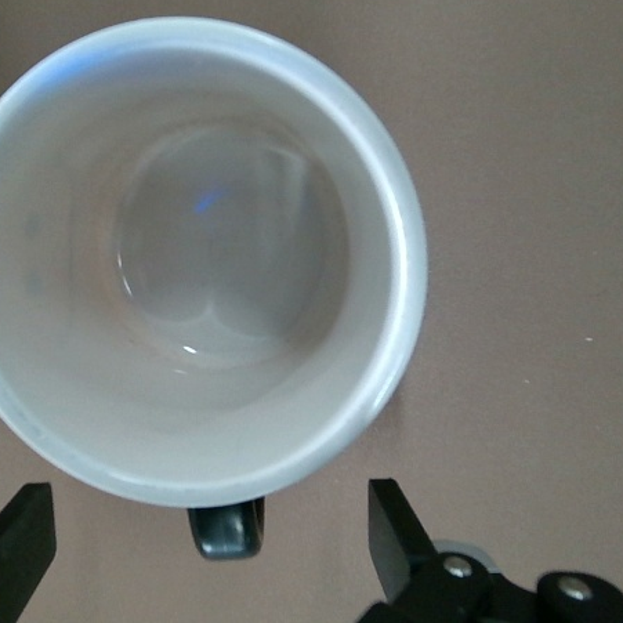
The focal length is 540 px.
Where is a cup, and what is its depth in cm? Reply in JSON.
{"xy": [184, 242], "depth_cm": 18.8}
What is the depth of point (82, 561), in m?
0.208
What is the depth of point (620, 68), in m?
0.174
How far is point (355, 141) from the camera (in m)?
0.103
